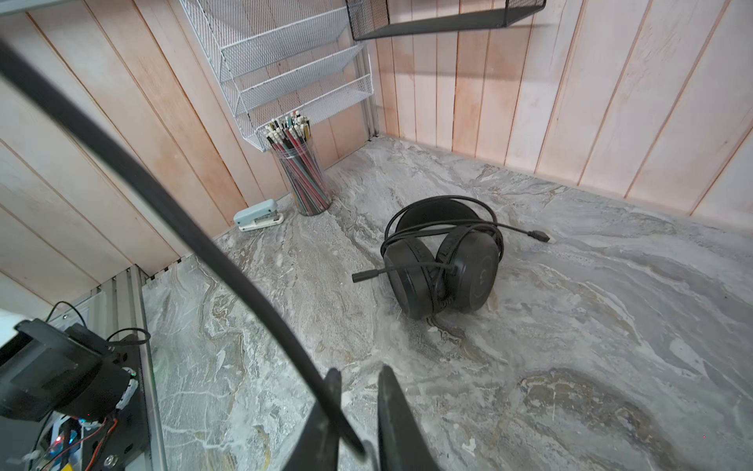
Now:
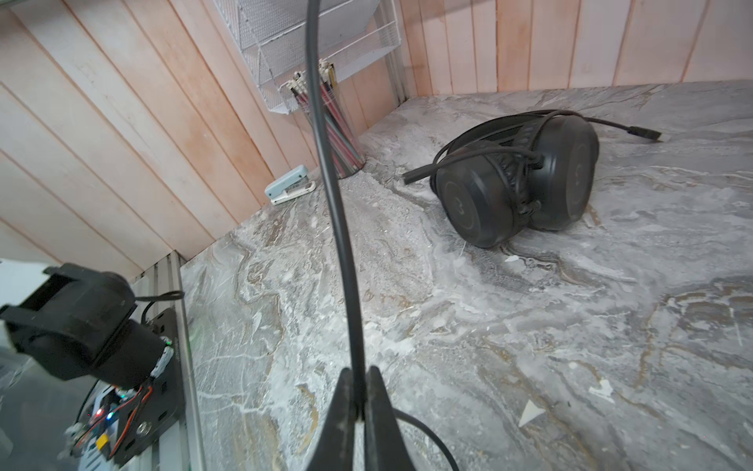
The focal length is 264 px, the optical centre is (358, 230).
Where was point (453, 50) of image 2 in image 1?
[419, 105]
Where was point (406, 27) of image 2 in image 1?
[380, 73]
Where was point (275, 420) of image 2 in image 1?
[234, 457]
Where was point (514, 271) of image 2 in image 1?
[432, 341]
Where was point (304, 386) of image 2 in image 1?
[260, 427]
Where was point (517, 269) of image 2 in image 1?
[435, 340]
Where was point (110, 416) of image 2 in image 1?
[71, 444]
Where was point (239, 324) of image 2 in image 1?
[203, 360]
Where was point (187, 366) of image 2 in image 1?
[152, 398]
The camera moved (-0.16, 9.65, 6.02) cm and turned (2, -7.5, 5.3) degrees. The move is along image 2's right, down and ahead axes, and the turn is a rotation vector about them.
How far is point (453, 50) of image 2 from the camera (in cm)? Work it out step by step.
Match in image 1: (419, 105)
Lens distortion: small, but non-square pixels can throw off triangulation
Estimated depth ≈ 62.5 cm
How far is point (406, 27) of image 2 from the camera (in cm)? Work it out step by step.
Match in image 1: (380, 73)
Lens distortion: small, but non-square pixels can throw off triangulation
Estimated depth ≈ 68.8 cm
